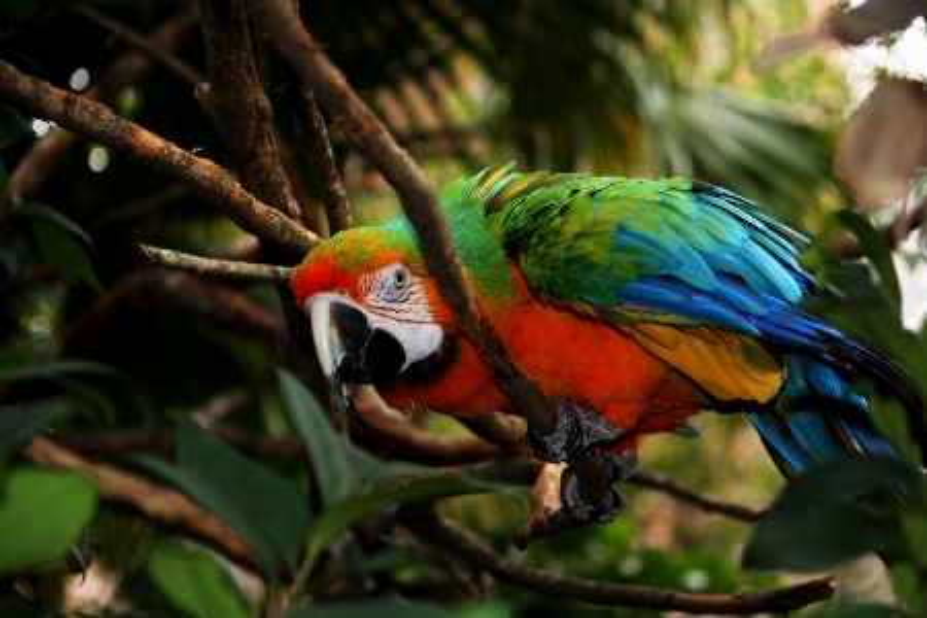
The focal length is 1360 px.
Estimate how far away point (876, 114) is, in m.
0.944
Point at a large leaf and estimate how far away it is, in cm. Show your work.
Position in the image: (386, 499)
Edges: (312, 530), (501, 487)
Apparent size = √((501 − 312)² + (530 − 487)²) = 194 px
True size ≈ 13.0 cm
Depth = focal length × true size ÷ apparent size = 1360 × 13.0 ÷ 194 = 91.1 cm
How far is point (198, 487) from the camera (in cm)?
90.5
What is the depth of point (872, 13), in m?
0.949
